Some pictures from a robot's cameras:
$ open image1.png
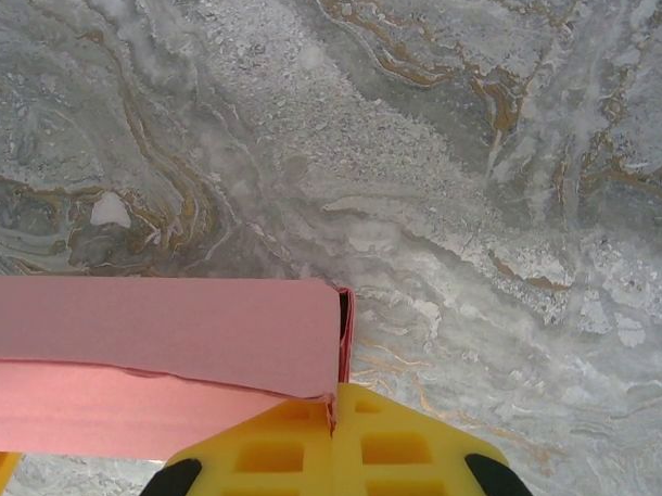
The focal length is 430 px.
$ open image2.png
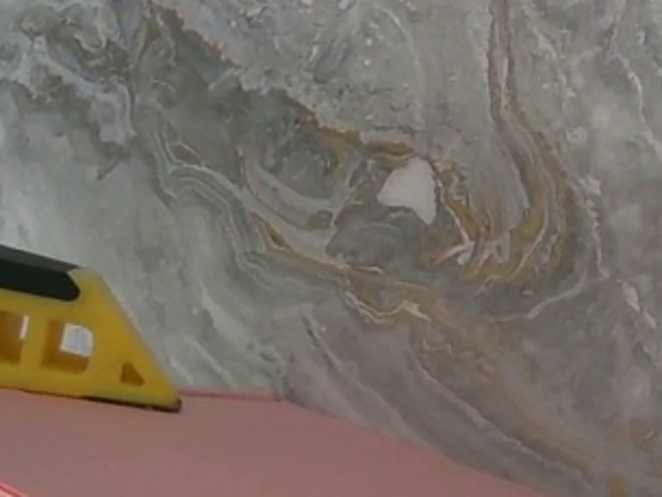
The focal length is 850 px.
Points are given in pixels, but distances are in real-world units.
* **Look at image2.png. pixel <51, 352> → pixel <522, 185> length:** 132 millimetres
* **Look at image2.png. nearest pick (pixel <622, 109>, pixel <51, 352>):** Pixel <51, 352>
